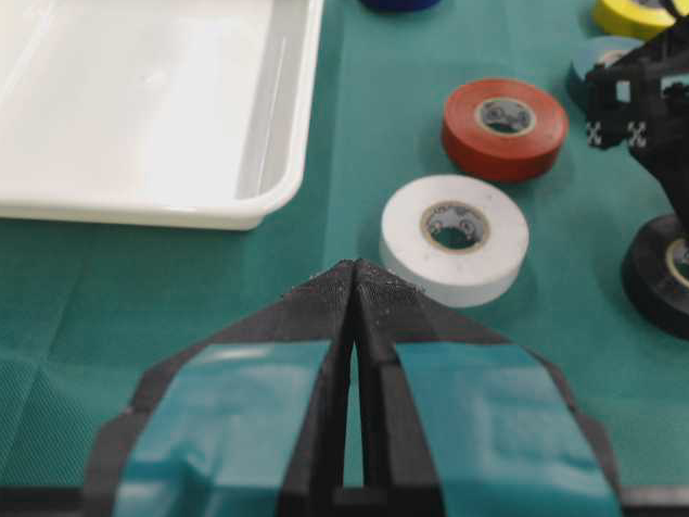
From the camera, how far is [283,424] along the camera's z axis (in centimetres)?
7.3

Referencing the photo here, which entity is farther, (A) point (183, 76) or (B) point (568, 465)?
(A) point (183, 76)

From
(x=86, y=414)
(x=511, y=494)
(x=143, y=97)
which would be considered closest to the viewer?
(x=511, y=494)

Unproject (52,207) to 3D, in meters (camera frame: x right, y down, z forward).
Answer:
(-0.135, -0.023, 0.315)

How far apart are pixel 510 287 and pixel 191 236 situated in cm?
15.7

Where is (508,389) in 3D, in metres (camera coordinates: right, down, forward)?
(0.018, 0.014, 0.077)

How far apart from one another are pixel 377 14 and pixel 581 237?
22.2 centimetres

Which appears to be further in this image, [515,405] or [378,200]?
[378,200]

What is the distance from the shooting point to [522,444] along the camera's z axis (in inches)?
2.76

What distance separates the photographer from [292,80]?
1.242 ft

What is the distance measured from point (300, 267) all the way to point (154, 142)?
0.12 metres

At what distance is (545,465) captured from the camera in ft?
0.22

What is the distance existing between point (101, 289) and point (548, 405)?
278 mm

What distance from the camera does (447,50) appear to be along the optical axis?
1.481 feet

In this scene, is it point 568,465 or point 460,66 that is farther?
point 460,66

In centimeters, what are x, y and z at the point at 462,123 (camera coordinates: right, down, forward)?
(6.5, -7.4, 38.0)

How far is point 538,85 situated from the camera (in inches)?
17.00

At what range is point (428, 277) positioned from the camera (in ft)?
1.02

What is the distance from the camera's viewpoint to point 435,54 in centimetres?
44.7

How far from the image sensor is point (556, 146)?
36.9cm

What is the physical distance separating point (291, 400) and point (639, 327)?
0.28m

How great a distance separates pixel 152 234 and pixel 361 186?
0.11m

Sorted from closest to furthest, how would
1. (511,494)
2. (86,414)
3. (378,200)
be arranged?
(511,494)
(86,414)
(378,200)
